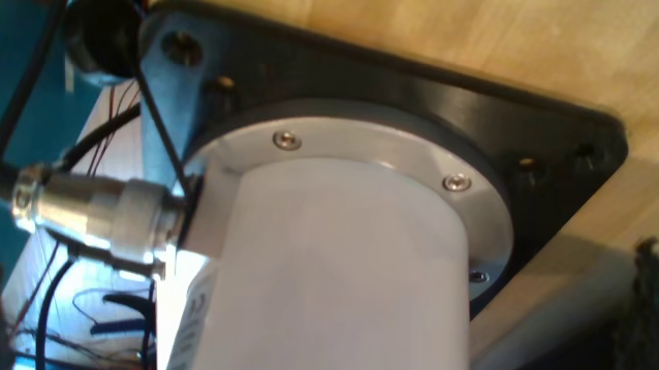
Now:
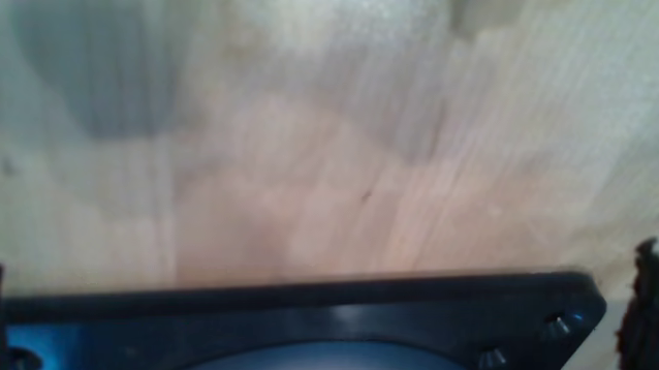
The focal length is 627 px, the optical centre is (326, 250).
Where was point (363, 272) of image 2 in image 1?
[443, 58]
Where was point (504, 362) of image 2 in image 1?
[533, 184]
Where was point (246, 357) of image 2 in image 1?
[340, 96]
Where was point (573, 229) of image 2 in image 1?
[616, 70]
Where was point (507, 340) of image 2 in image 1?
[540, 160]
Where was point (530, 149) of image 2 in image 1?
out of view
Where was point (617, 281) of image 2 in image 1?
[644, 137]
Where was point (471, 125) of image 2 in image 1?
out of view
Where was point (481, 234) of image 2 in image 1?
[541, 50]
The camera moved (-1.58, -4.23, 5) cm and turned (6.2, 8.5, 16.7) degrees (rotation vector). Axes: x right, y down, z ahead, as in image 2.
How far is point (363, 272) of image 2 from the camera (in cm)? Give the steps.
In image 1: (443, 58)
Lens distortion: small
With the camera's turn undone = (443, 58) rotated by (-6.2, -8.5, -16.7) degrees = (300, 120)
Parallax in y = 120 - 272 = -152 px
Pixels from centre = 120 - 250 = -130 px
Depth = (focal length * move down - pixels from centre * move ahead) / parallax = (627 * (-4.23) - (-130) * 5) / (-152) = (-2652.21 - (-650)) / (-152) = -2002.21 / (-152) = 13.2 cm
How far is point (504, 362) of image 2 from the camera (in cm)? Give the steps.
In image 1: (533, 184)
Lens distortion: small
With the camera's turn undone = (533, 184) rotated by (-6.2, -8.5, -16.7) degrees = (417, 211)
Parallax in y = 211 - 362 = -151 px
Pixels from centre = 211 - 250 = -39 px
Depth = (focal length * move down - pixels from centre * move ahead) / parallax = (627 * (-4.23) - (-39) * 5) / (-151) = (-2652.21 - (-195)) / (-151) = -2457.21 / (-151) = 16.3 cm
